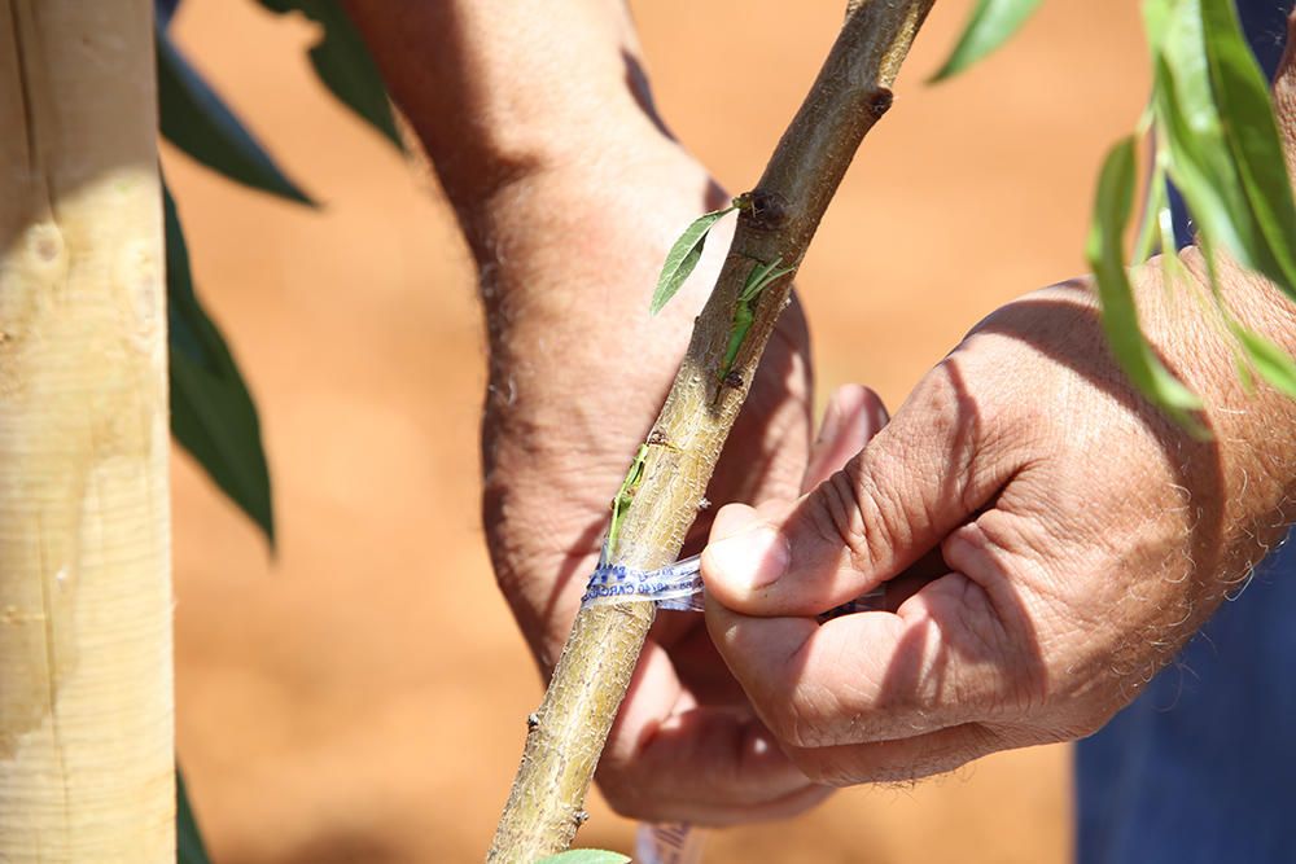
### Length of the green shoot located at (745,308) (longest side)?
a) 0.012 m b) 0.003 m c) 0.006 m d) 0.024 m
d)

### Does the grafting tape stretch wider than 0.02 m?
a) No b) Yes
a)

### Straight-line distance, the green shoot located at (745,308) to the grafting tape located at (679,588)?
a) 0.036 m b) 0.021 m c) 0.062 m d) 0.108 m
c)

